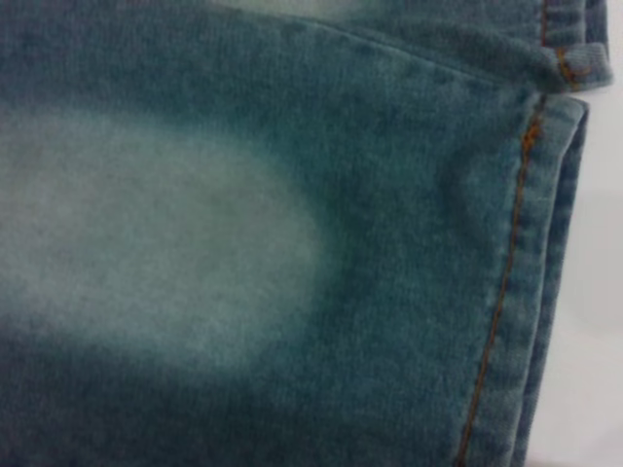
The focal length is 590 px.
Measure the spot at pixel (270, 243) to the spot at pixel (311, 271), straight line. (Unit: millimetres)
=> 21 mm.
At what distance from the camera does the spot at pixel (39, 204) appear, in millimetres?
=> 247 mm.
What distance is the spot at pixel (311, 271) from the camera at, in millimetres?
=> 230 mm.
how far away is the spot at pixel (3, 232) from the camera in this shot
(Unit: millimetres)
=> 245 mm.
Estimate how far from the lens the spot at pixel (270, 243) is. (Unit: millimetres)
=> 235 mm.
